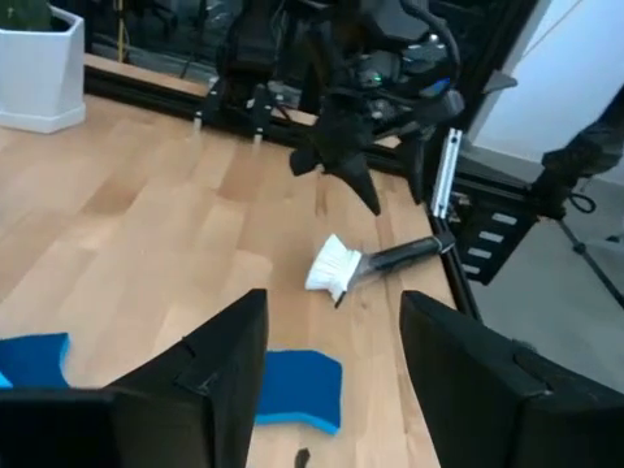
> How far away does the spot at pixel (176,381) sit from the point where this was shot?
I'd estimate 6.1 cm.
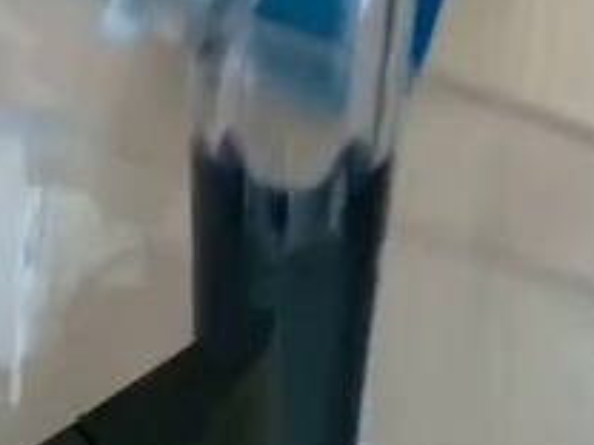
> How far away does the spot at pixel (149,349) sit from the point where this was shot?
I'd estimate 22.5 cm.
